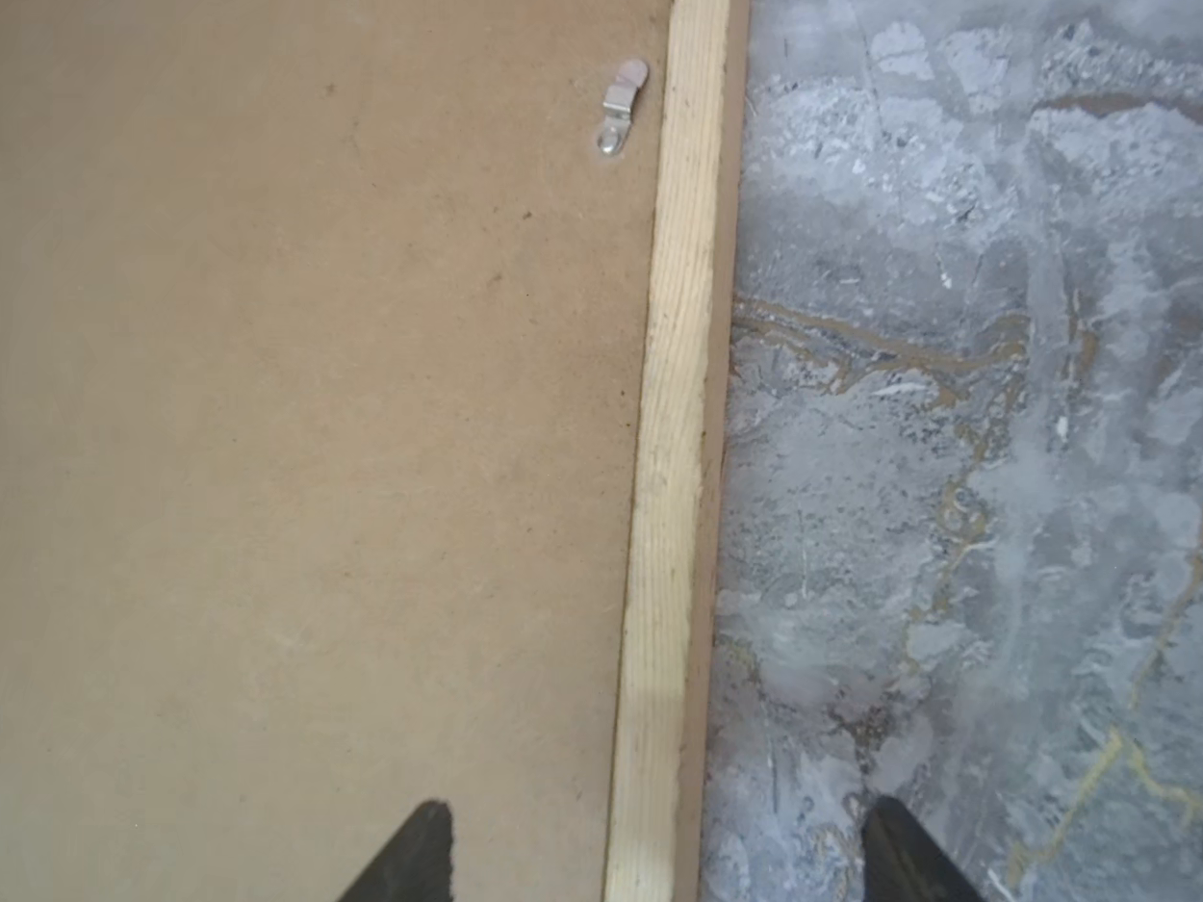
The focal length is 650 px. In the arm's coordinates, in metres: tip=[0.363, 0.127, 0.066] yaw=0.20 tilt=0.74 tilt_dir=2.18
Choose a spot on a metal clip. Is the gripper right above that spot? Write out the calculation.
Metal clip: at (619, 99)
Spot straight below the gripper: (727, 758)
Offset right in the picture ≈ -0.020 m
Offset up in the picture ≈ 0.147 m
Picture right, in the arm's axes = (cos(yaw), sin(yaw)) = (cos(0.20), sin(0.20)) = (0.980, 0.199)
Picture up, in the arm's axes = (-sin(yaw), cos(yaw)) = (-0.199, 0.980)
Move = offset right · picture right + offset up · picture up = -0.020 · (0.980, 0.199) + 0.147 · (-0.199, 0.980) = (-0.049, 0.140) m
Goal = tip + move = (0.363, 0.127) + (-0.049, 0.140) = (0.314, 0.267) m
Length of the move = √((-0.049)² + 0.140²) = 0.148 m
Lined up (within 0.02 m)? 0.148 ≥ 0.02, so no
